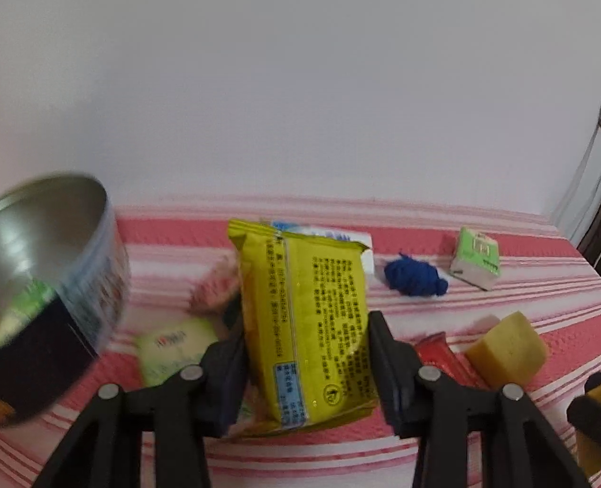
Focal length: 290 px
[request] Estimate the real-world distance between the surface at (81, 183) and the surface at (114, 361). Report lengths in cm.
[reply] Best guess: 20.8 cm.
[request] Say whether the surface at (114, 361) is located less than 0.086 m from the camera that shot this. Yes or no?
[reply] No.
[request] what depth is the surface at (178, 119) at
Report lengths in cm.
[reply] Depth: 30.6 cm.
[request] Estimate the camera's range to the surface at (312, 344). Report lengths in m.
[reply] 0.096 m.
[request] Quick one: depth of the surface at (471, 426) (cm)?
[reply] Somewhere near 6.0 cm.
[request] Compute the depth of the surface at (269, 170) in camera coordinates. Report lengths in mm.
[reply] Approximately 352 mm.
